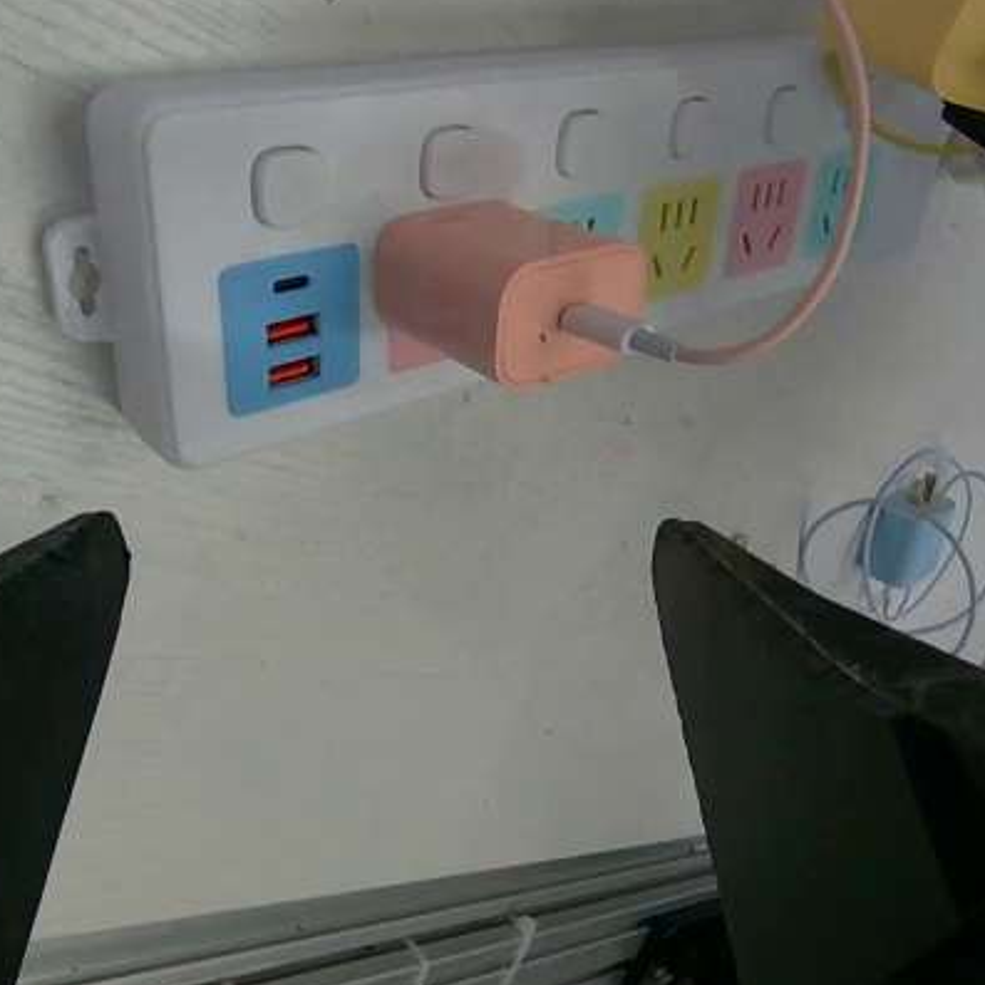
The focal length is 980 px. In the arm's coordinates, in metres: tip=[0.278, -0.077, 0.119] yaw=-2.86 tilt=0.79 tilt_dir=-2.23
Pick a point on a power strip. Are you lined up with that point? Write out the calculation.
Power strip: pixel (249, 187)
Spot straight below the gripper: (173, 393)
Error right in the picture ~ 0.020 m
Error up in the picture ~ 0.040 m
Picture right, in the arm's axes = (cos(yaw), sin(yaw)) = (cos(-2.86), sin(-2.86)) = (-0.961, -0.278)
Picture up, in the arm's axes = (-sin(yaw), cos(yaw)) = (0.278, -0.961)
Move = error right * picture right + error up * picture up = 0.020 * (-0.961, -0.278) + 0.040 * (0.278, -0.961) = (-0.008, -0.044) m
New position = tip + move = (0.278, -0.077) + (-0.008, -0.044) = (0.270, -0.121) m
Length of the move = sqrt((-0.008)**2 + (-0.044)**2) = 0.045 m
Lined up (within 0.02 m)? 0.045 >= 0.02, so no
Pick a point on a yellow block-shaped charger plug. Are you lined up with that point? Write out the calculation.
Yellow block-shaped charger plug: pixel (939, 13)
Spot straight below the gripper: (173, 393)
Error right in the picture ~ 0.145 m
Error up in the picture ~ 0.072 m
Picture right, in the arm's axes = (cos(yaw), sin(yaw)) = (cos(-2.86), sin(-2.86)) = (-0.961, -0.278)
Picture up, in the arm's axes = (-sin(yaw), cos(yaw)) = (0.278, -0.961)
Move = error right * picture right + error up * picture up = 0.145 * (-0.961, -0.278) + 0.072 * (0.278, -0.961) = (-0.119, -0.110) m
New position = tip + move = (0.278, -0.077) + (-0.119, -0.110) = (0.159, -0.187) m
Length of the move = sqrt((-0.119)**2 + (-0.110)**2) = 0.162 m
Lined up (within 0.02 m)? 0.162 >= 0.02, so no
